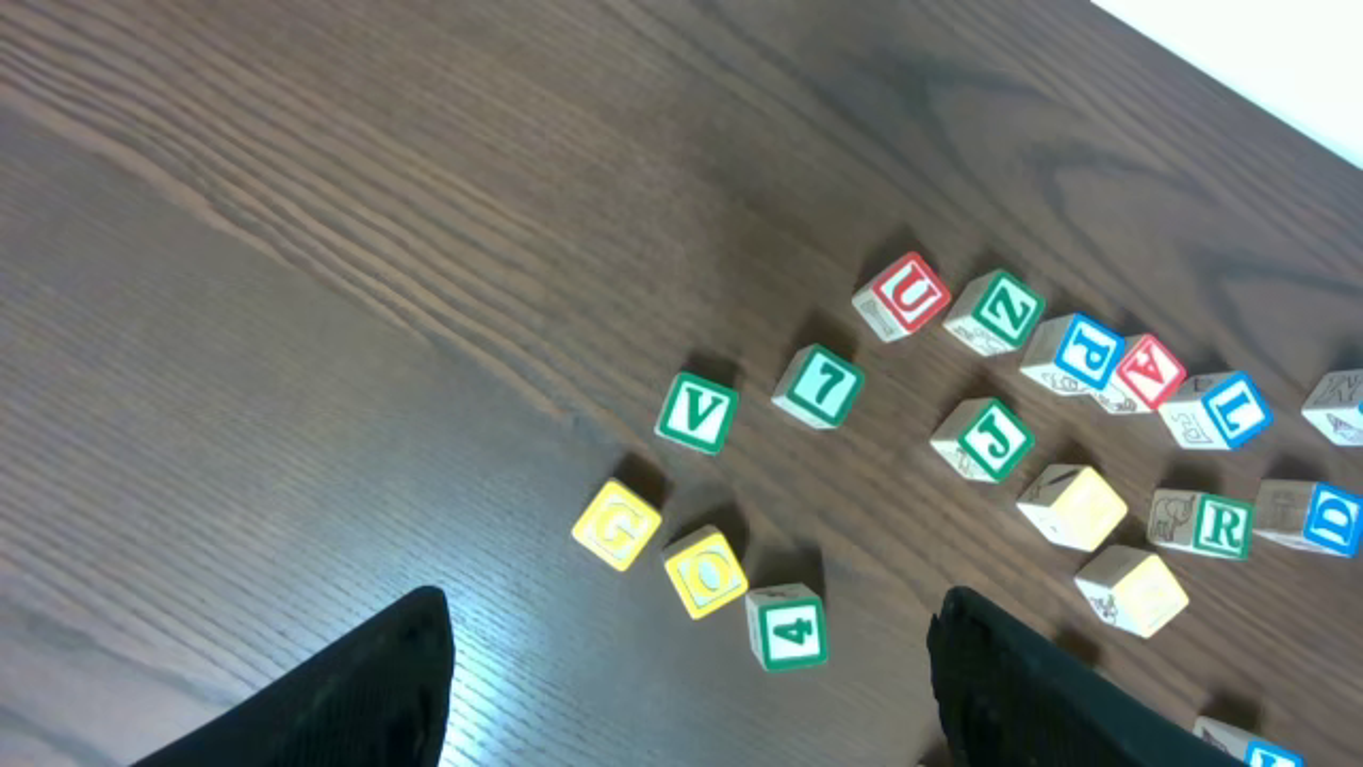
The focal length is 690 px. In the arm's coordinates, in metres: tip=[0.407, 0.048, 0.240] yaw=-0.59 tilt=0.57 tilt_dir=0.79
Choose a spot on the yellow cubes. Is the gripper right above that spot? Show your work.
Yellow cubes: pixel (703, 569)
Going straight down, the gripper lands at: (622, 509)
Error right in the image ≈ 0.037 m
Error up in the image ≈ -0.026 m
Image right, in the arm's axes = (cos(yaw), sin(yaw)) = (cos(-0.59), sin(-0.59)) = (0.831, -0.556)
Image up, in the arm's axes = (-sin(yaw), cos(yaw)) = (0.556, 0.831)
Move = error right × image right + error up × image up = 0.037 × (0.831, -0.556) + (-0.026) × (0.556, 0.831) = (0.016, -0.042) m
New position = tip + move = (0.407, 0.048) + (0.016, -0.042) = (0.423, 0.006) m
Length of the move = √(0.016² + (-0.042)²) = 0.045 m
Lined up (within 0.02 m)? 0.045 ≥ 0.02, so no
